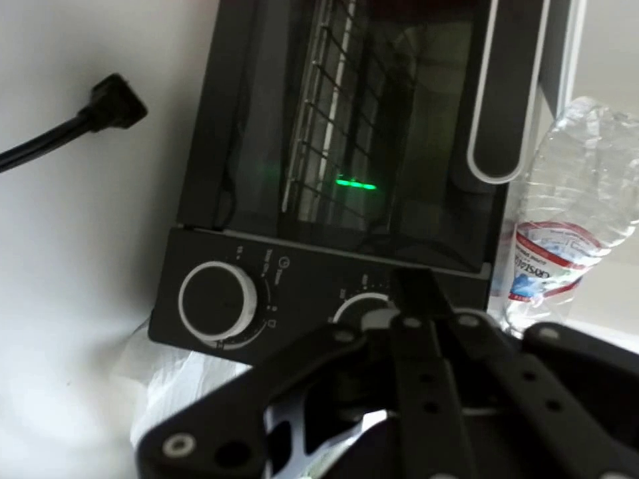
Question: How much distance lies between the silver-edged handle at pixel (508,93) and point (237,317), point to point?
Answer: 18.3cm

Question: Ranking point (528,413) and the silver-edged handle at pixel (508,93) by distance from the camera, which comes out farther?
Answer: The silver-edged handle at pixel (508,93)

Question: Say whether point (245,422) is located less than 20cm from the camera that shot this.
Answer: Yes

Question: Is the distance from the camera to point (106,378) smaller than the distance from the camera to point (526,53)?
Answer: No

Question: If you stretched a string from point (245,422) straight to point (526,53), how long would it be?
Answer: 23.6cm

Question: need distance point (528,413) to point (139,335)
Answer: 27.1cm

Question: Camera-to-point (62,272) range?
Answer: 26.0cm

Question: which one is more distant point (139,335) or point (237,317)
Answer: Point (139,335)

